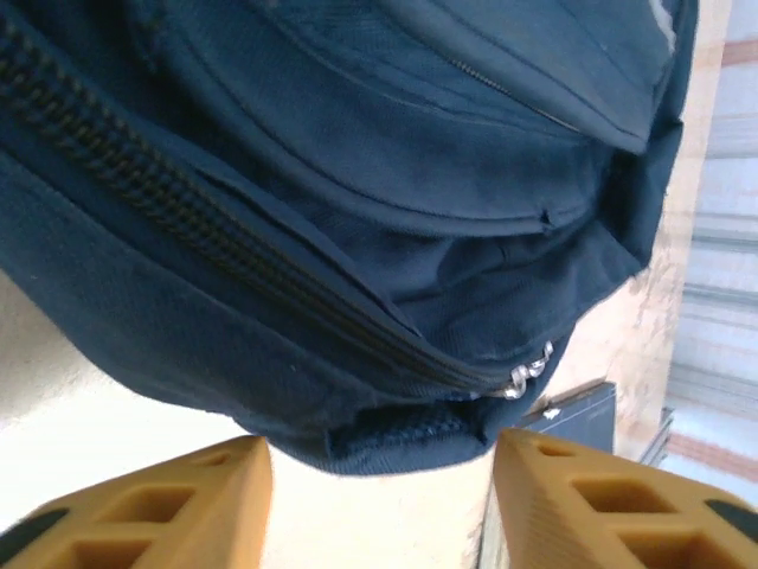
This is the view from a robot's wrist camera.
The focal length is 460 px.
You're looking through the wrist camera. How would you move to aim straight at the bag near (275, 263) in centimeters? Answer: Just 1.6 cm to the left and 4.3 cm up.
From the wrist cam's point of view, where is the zipper near (40, 91) relative to the gripper's aim, horizontally and vertically in centimeters? Answer: Translate 3.9 cm to the left and 6.8 cm up.
